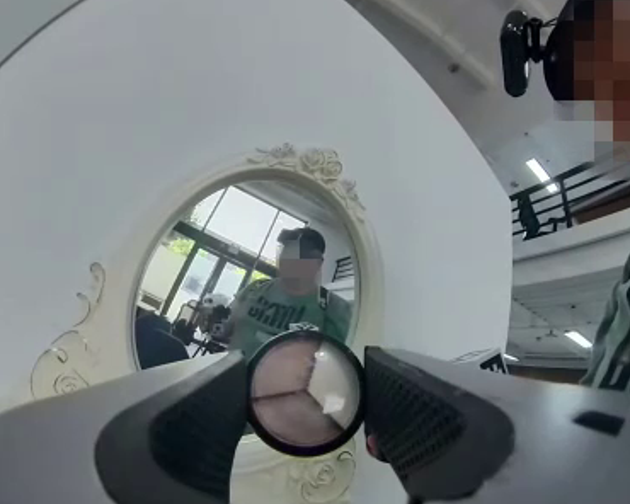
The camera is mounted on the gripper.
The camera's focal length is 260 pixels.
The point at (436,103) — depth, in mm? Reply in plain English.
Relative to the camera, the point at (436,103) sits at a depth of 954 mm.

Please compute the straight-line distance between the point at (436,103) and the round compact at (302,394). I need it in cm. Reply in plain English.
Taking depth into account, the point at (436,103) and the round compact at (302,394) are 123.1 cm apart.

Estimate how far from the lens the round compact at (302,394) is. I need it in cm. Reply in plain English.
The depth of the round compact at (302,394) is 8.6 cm.

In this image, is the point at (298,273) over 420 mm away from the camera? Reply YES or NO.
YES.

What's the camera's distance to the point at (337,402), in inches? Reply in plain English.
In camera coordinates, the point at (337,402) has a depth of 3.4 in.

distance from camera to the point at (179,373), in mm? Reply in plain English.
The point at (179,373) is at a depth of 66 mm.

